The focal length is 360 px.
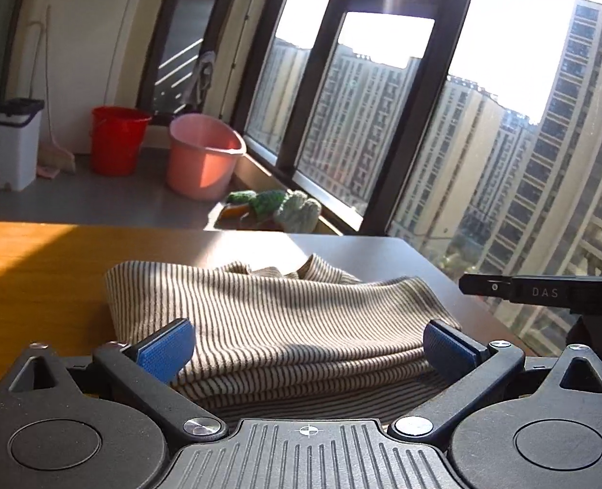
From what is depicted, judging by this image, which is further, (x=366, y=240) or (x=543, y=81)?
(x=543, y=81)

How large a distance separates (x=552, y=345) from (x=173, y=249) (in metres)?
1.038

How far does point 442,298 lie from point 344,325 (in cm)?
21.4

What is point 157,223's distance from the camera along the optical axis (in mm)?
1473

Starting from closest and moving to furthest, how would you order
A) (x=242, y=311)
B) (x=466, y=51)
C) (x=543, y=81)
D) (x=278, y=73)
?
(x=242, y=311), (x=543, y=81), (x=466, y=51), (x=278, y=73)

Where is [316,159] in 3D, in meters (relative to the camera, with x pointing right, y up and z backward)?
(0.077, 0.418, -1.731)

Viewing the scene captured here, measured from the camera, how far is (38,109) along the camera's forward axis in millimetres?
1225

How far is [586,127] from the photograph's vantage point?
73.7 centimetres

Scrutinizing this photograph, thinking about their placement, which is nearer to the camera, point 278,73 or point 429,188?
point 429,188

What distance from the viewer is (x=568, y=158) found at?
0.796m

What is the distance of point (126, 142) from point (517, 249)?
1811mm

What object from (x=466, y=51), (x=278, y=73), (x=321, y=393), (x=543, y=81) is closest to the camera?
(x=321, y=393)

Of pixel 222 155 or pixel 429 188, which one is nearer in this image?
pixel 429 188

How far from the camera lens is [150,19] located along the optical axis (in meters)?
1.682

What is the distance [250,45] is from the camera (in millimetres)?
2069

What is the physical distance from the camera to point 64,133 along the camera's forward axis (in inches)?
65.68

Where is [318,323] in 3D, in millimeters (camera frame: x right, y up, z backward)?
(14, -61, -274)

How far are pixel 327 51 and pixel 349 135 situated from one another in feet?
1.558

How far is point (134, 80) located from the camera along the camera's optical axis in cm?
183.4

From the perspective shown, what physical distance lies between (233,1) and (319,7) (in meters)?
0.604

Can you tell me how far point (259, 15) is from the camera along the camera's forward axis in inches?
77.81

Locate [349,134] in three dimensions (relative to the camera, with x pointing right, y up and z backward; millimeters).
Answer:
(214, 487, -1527)

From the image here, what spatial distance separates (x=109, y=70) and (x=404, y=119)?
166.0 cm
